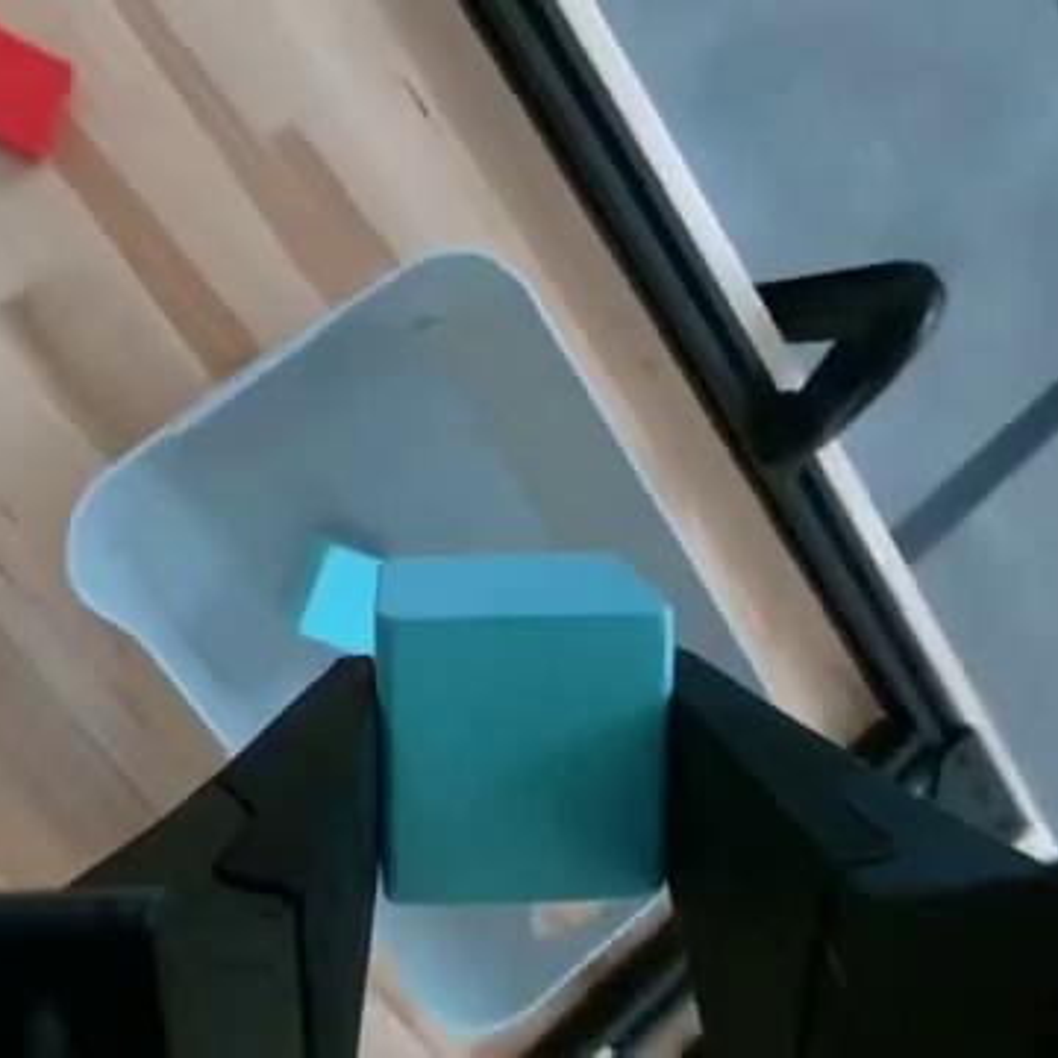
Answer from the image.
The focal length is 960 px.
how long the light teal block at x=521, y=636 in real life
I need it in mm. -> Approximately 38 millimeters.
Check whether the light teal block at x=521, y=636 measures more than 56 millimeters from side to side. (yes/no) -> No.
